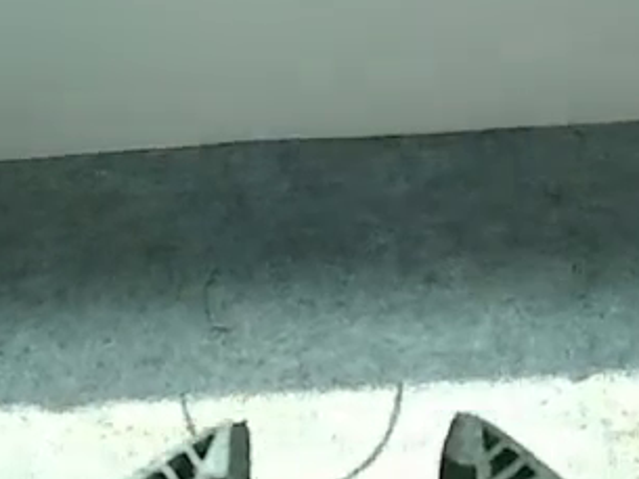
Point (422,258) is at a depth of 433 millimeters.
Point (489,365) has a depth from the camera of 400 millimeters.
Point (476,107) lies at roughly 465 millimeters from the camera.
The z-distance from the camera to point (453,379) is 397 millimeters.
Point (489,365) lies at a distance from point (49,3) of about 245 millimeters.
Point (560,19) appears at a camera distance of 424 millimeters.
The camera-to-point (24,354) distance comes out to 419 millimeters.
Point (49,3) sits 412 millimeters from the camera.
